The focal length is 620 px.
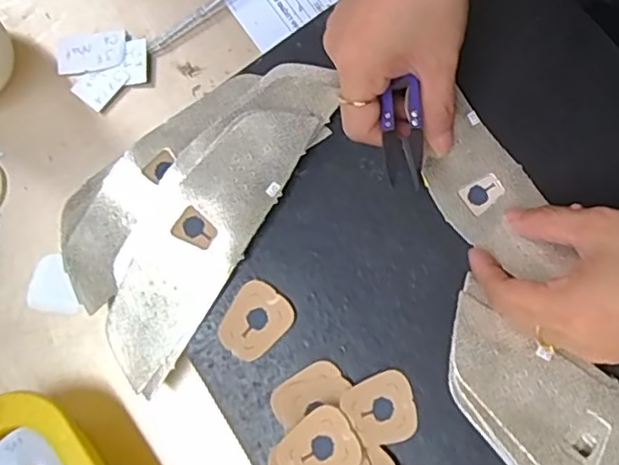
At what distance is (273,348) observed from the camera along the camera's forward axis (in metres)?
0.355

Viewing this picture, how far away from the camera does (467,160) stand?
34.4 centimetres

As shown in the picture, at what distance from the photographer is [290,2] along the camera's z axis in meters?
0.402

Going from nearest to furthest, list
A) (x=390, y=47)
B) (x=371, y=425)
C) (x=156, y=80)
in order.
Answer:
(x=390, y=47) → (x=371, y=425) → (x=156, y=80)

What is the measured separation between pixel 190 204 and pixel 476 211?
6.27 inches

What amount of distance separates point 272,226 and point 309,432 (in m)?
0.110

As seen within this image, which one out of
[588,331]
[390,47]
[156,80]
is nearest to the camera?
[588,331]

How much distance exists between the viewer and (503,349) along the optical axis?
317 millimetres

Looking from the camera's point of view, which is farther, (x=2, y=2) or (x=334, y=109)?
(x=2, y=2)

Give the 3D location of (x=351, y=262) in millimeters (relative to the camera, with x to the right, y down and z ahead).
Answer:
(26, 15, 352)

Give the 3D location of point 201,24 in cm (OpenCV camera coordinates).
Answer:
(-7.1, -14.1, 41.1)

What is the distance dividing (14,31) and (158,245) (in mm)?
202

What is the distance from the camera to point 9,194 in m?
0.423

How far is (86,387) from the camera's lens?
39.9 centimetres

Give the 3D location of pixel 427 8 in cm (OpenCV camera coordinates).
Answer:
(5.8, -11.1, 28.7)

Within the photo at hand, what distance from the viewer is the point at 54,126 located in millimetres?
422

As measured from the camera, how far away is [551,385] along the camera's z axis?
1.022 feet

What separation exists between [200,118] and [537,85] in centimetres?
20.0

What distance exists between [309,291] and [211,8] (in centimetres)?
20.0

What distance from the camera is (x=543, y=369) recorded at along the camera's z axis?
313mm

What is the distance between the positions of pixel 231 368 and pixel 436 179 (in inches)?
5.97

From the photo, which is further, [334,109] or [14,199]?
[14,199]

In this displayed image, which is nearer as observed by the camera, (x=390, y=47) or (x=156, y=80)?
(x=390, y=47)
